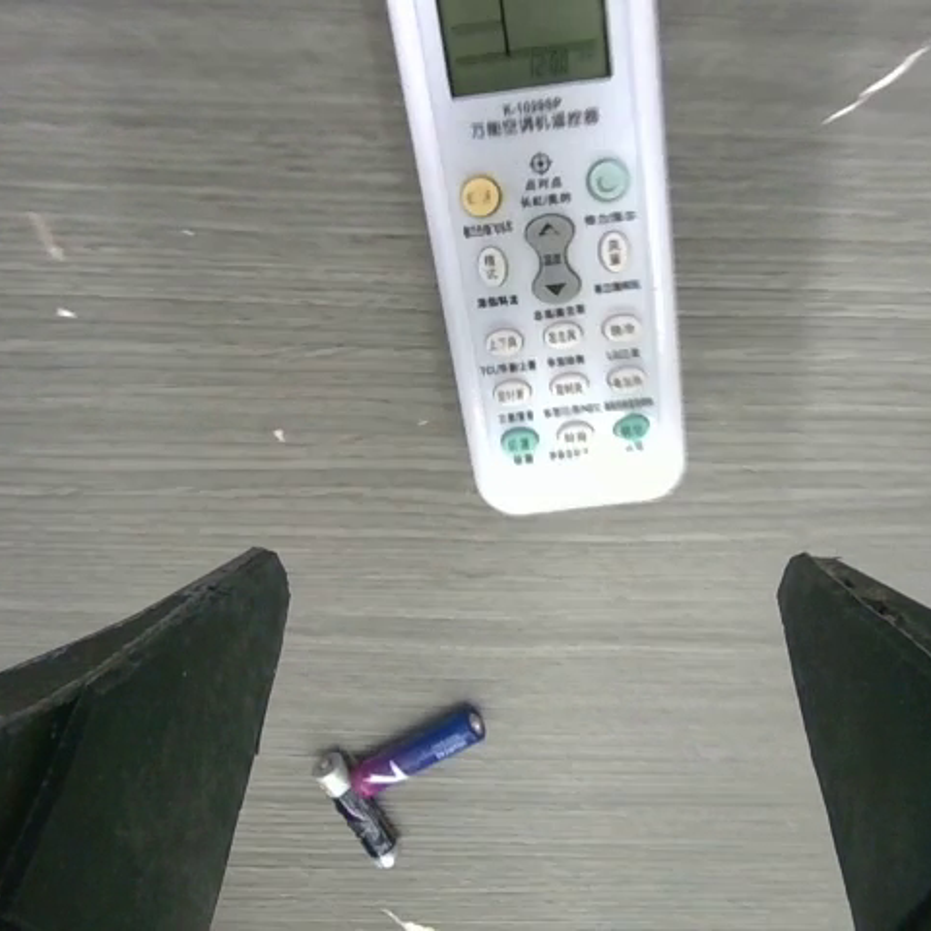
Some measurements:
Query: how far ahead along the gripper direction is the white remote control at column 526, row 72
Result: In the pointing direction, the distance still to close between the jaws and the white remote control at column 526, row 72 is 7.5 centimeters.
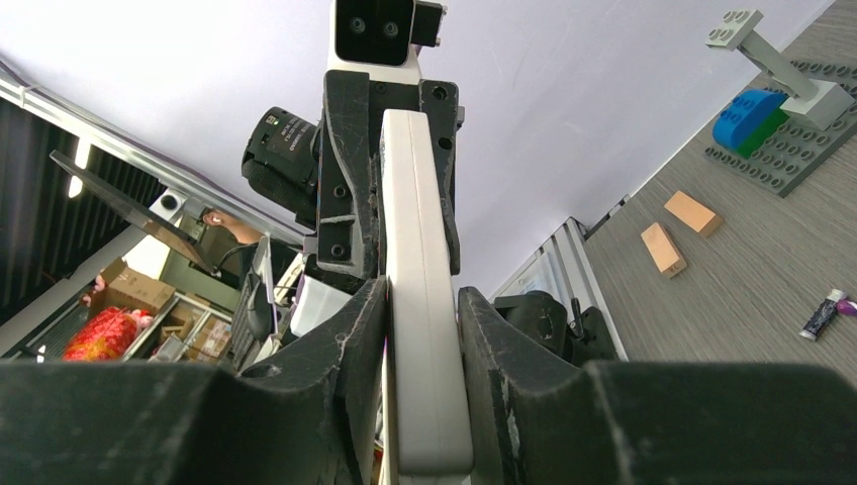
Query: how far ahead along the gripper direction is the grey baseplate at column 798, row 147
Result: In the pointing direction, the distance still to close between the jaws and the grey baseplate at column 798, row 147 is 24.8 centimeters.
